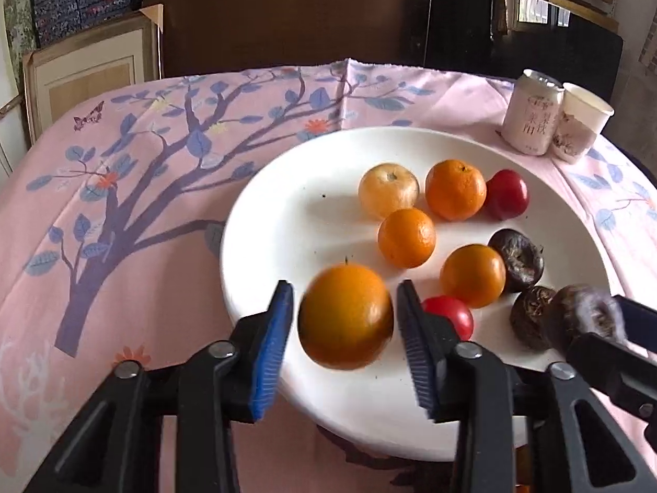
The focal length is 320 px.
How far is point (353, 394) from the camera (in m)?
0.13
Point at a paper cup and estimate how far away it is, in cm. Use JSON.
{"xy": [584, 115], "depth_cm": 27.8}
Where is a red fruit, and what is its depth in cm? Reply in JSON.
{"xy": [448, 306], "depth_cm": 14.9}
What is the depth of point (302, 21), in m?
0.88
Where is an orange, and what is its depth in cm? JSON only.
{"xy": [346, 318], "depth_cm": 9.6}
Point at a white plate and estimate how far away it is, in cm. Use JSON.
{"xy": [297, 219], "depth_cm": 22.1}
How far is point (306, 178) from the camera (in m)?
0.24
